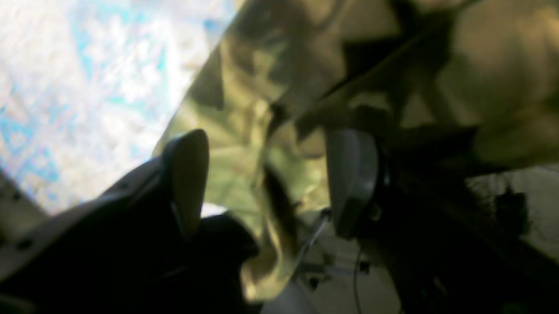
Seen from the camera, of the spot at pixel x=80, y=84 and the spot at pixel x=215, y=4 the further one is the spot at pixel x=80, y=84.
In terms of distance to the camera, between the spot at pixel x=435, y=75 and the spot at pixel x=106, y=125 the larger belongs to the spot at pixel x=106, y=125.
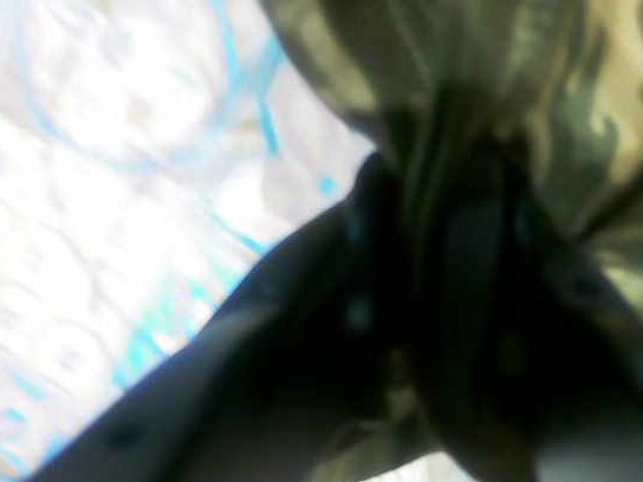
Seen from the camera, of the spot at pixel x=330, y=155 and the spot at pixel x=45, y=251 the further one is the spot at pixel x=45, y=251.
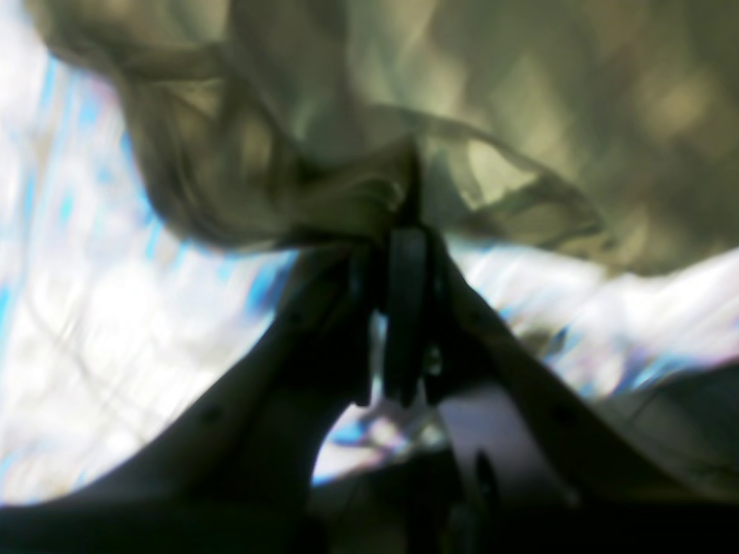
Seen from the camera, of the spot at pixel x=652, y=60 and the spot at pixel x=168, y=328 the further one is the spot at pixel x=168, y=328.
